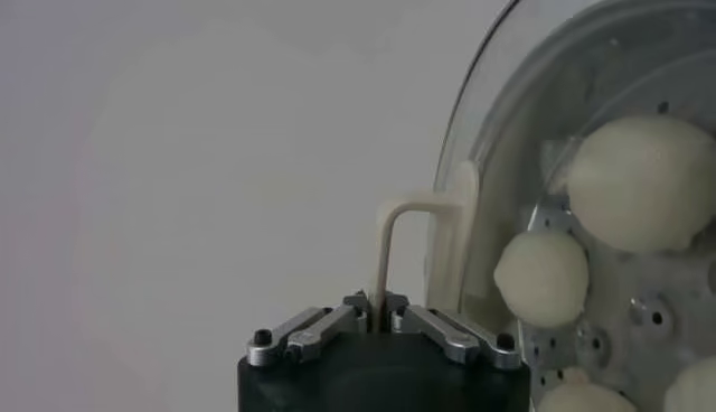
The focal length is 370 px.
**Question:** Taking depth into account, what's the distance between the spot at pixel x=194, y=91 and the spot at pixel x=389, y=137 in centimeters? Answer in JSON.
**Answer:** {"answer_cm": 25.9}

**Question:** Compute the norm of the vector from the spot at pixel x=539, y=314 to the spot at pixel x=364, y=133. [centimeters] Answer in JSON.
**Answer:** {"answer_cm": 32.1}

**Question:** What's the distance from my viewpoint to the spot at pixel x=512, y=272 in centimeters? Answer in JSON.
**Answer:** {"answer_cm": 27.3}

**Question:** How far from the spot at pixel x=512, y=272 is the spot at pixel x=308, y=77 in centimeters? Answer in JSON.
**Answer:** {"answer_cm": 34.4}

